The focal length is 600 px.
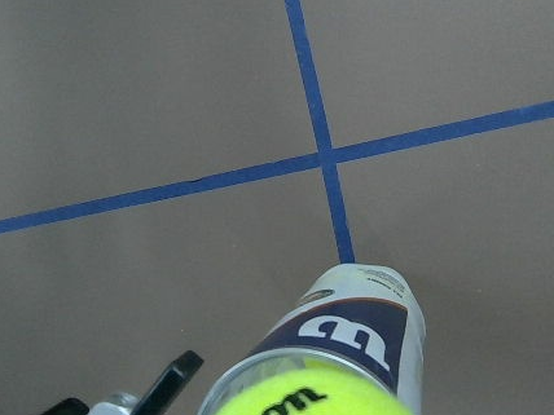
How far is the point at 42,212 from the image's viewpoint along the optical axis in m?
0.457

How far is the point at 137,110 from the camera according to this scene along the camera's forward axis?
43.4 centimetres

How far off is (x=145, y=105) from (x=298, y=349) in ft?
0.914

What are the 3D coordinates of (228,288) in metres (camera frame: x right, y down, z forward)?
(-0.035, 0.058, 0.425)

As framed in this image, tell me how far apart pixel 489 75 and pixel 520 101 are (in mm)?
25

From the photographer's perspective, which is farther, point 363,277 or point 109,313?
point 109,313

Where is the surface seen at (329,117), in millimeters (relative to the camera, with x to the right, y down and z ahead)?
(35, -61, 402)

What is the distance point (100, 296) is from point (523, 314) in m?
0.296

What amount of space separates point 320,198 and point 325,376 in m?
0.261

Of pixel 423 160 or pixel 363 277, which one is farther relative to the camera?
pixel 423 160

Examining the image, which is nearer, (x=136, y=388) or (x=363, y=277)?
(x=363, y=277)

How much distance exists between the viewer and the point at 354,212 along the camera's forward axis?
0.402 meters

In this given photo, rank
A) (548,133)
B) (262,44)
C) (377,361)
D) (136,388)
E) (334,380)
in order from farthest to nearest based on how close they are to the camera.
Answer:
(136,388)
(262,44)
(548,133)
(377,361)
(334,380)

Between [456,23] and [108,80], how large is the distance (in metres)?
0.247

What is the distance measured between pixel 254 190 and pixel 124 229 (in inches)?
4.08

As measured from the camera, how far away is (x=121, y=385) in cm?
44.8

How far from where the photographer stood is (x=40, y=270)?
0.459 meters

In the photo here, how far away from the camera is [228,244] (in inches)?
16.67

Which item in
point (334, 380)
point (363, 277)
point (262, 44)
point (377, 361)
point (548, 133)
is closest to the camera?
point (334, 380)

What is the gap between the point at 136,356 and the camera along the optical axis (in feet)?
1.458

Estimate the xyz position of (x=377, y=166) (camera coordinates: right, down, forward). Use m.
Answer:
(0.066, -0.028, 0.397)

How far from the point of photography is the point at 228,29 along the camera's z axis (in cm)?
41.5

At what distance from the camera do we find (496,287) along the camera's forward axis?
384 millimetres
